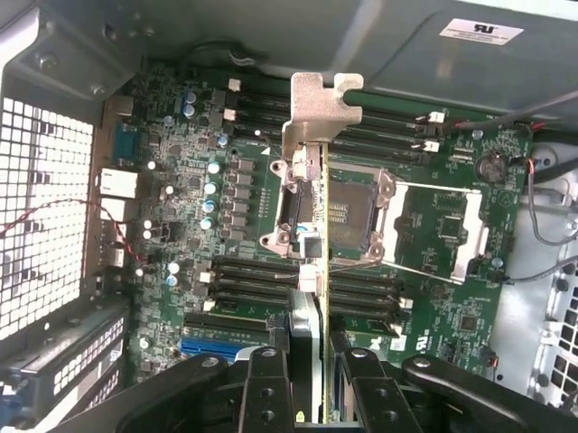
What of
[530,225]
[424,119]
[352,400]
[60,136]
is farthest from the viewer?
[530,225]

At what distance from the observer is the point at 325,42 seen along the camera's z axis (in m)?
0.20

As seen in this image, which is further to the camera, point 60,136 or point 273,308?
point 273,308

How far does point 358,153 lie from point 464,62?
0.09 m

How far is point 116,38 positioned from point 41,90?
0.143 feet

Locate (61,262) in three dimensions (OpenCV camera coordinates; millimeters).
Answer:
(-133, 25, 207)

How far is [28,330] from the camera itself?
0.18 m

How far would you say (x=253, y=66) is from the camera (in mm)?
249

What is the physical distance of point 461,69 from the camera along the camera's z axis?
199 mm

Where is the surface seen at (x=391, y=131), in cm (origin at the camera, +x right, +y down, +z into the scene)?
(7.6, -6.6, 26.1)

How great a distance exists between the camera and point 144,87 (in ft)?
0.84

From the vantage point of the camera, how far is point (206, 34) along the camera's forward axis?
0.681 feet

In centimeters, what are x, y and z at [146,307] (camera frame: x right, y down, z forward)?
(-10.9, 6.6, 27.2)

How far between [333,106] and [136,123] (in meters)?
0.19

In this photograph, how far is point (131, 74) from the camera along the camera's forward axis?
0.676 feet

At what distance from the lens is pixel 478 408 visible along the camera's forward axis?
0.280 feet

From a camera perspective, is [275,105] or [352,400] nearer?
[352,400]

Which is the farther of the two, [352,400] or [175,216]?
[175,216]

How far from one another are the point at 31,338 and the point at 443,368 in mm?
199

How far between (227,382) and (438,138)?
0.23 metres

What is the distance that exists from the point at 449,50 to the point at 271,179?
0.457ft

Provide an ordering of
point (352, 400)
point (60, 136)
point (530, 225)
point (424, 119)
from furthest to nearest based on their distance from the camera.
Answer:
point (530, 225) → point (424, 119) → point (60, 136) → point (352, 400)

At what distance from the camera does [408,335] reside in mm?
280
